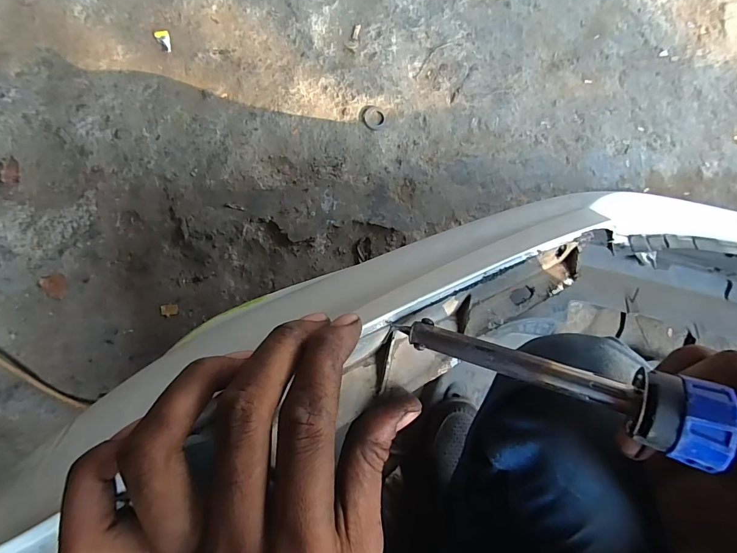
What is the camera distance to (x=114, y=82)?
2.183 ft

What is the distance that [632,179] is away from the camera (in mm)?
711

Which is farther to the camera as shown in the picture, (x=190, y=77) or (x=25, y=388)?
(x=190, y=77)

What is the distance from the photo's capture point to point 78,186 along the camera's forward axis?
626mm

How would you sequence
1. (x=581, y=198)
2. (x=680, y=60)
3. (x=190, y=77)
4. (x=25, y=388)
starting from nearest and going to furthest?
(x=581, y=198)
(x=25, y=388)
(x=190, y=77)
(x=680, y=60)

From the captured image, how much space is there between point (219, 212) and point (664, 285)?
786 mm

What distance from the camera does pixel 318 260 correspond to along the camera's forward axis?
65.7 cm

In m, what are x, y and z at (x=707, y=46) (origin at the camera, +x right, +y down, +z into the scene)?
(0.700, -0.478, 0.784)

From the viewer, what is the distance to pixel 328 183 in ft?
2.157

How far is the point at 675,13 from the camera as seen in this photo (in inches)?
31.24

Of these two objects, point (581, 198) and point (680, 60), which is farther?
point (680, 60)

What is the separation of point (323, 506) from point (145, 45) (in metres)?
0.854

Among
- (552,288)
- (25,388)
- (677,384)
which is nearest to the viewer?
(677,384)

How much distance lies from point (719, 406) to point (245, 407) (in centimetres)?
15.0

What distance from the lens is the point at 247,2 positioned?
70.0cm

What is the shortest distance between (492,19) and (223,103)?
1.824 ft

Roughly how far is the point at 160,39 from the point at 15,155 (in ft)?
1.087

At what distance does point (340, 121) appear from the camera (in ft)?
2.256

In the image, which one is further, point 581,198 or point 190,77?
point 190,77

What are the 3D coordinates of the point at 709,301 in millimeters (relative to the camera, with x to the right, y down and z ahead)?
(605, 43, 691)

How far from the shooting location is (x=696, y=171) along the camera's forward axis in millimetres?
737

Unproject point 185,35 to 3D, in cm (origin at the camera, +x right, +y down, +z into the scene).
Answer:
(-34.8, -45.8, 68.6)

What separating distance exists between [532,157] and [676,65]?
0.386 m
